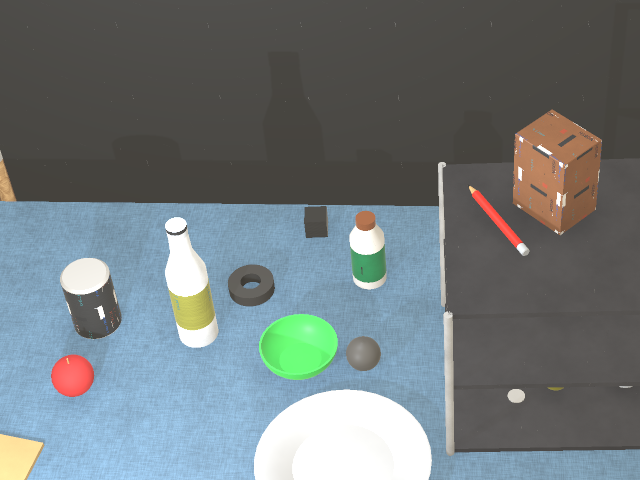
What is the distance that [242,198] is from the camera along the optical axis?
98.01 inches

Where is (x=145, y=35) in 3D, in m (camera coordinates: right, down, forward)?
(-0.286, -0.335, 2.243)

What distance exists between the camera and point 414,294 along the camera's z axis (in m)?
2.099

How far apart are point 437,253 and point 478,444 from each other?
37.8 centimetres

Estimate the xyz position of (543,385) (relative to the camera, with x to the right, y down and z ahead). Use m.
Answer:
(0.290, 0.189, 1.776)

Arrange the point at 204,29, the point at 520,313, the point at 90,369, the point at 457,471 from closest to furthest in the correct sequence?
the point at 520,313 → the point at 457,471 → the point at 90,369 → the point at 204,29

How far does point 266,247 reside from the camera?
219.4 centimetres

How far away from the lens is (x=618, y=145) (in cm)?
231.4

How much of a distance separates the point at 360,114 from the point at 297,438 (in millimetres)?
643

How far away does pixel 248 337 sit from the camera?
2.064 meters

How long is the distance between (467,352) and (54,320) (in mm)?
677

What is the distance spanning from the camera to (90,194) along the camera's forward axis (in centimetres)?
252.0

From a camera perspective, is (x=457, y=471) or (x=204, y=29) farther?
(x=204, y=29)

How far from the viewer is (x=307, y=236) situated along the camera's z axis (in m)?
2.200

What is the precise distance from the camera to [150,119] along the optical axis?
7.787 feet

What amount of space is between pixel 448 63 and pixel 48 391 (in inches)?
32.32
